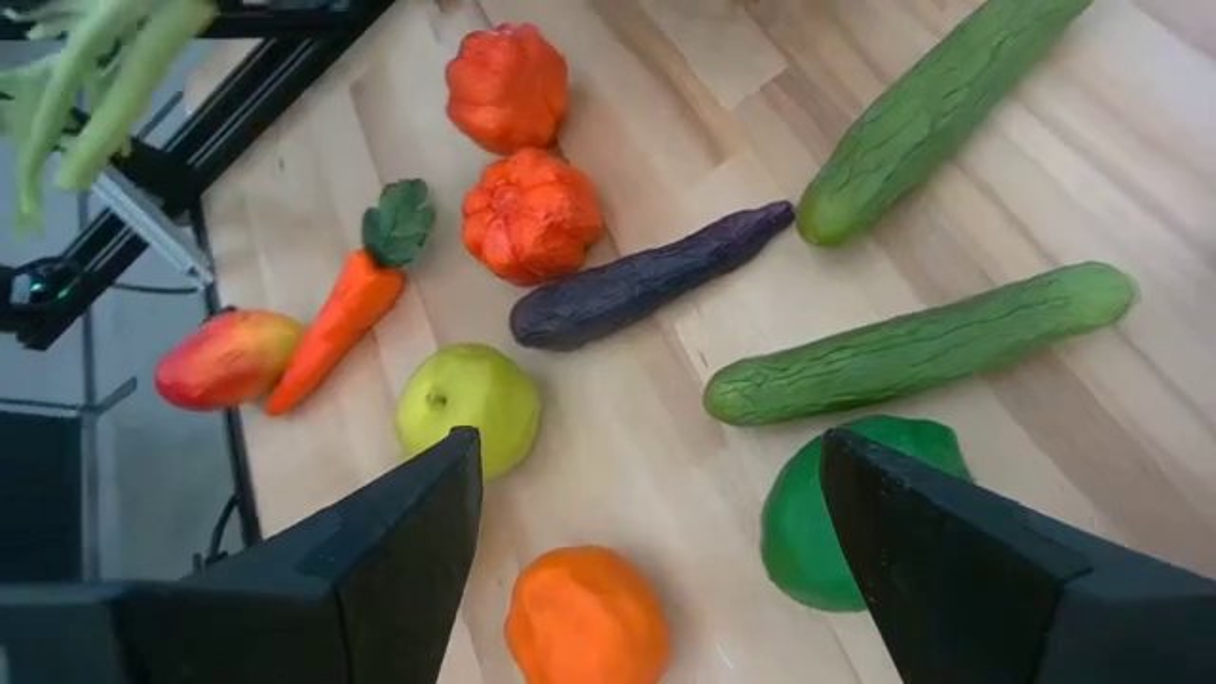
Question: How wide is the cucumber at pixel (897,358) from the gripper's point of view? I need it in inches. Leave out the unit.
Answer: 1.2

Question: What does the dark purple eggplant at pixel (576,310) measure across? I need it in inches. Leave out the unit.
Answer: 1.2

Question: How long does the dark purple eggplant at pixel (576,310) measure from end to end? I need it in inches. Leave out the unit.
Answer: 6.0

